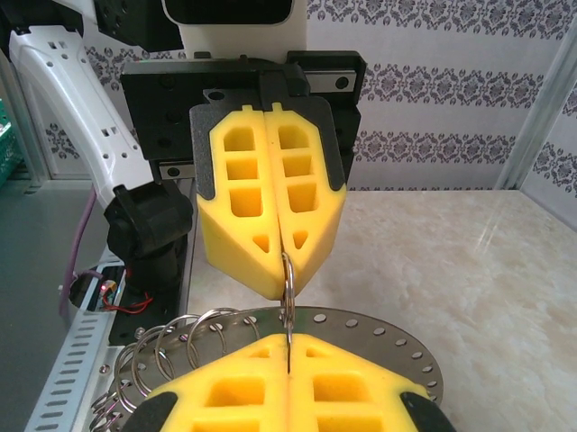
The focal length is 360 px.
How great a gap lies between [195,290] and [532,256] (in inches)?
21.68

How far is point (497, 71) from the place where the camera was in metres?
0.708

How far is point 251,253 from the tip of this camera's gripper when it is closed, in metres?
0.032

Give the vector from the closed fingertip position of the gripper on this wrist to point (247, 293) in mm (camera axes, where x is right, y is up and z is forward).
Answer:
(-55, -63, 377)

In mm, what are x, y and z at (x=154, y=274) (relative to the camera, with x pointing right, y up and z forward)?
(-160, -65, 422)

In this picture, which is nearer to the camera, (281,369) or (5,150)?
(281,369)

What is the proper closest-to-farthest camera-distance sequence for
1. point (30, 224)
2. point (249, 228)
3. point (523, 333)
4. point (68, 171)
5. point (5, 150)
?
point (249, 228) → point (523, 333) → point (30, 224) → point (5, 150) → point (68, 171)

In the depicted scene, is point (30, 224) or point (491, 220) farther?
point (491, 220)

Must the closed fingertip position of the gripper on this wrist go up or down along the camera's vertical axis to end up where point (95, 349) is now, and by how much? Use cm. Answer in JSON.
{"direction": "down", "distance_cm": 10.7}

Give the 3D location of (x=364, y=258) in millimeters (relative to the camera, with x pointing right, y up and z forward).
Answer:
(118, -61, 553)

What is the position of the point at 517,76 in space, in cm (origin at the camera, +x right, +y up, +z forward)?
(46.9, 29.6, 72.0)

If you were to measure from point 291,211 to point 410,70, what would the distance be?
678mm

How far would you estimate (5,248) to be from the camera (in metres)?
0.502

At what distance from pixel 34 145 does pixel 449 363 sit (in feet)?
2.448

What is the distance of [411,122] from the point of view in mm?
746

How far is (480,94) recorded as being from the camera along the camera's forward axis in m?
0.731

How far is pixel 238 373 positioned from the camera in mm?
71

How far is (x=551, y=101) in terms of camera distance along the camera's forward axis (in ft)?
2.428

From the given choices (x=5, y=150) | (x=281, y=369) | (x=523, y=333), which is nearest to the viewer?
(x=281, y=369)

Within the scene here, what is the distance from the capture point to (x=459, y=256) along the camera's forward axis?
0.577 m

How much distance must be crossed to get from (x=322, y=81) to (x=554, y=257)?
629mm

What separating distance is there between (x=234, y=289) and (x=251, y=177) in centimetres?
37.3

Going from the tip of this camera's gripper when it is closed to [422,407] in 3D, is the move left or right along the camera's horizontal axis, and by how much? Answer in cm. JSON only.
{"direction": "right", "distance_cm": 2.2}

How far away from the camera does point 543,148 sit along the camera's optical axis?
0.783 metres

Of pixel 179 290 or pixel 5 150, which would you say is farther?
pixel 5 150

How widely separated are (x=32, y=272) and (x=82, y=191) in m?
0.216

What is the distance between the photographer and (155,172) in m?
0.173
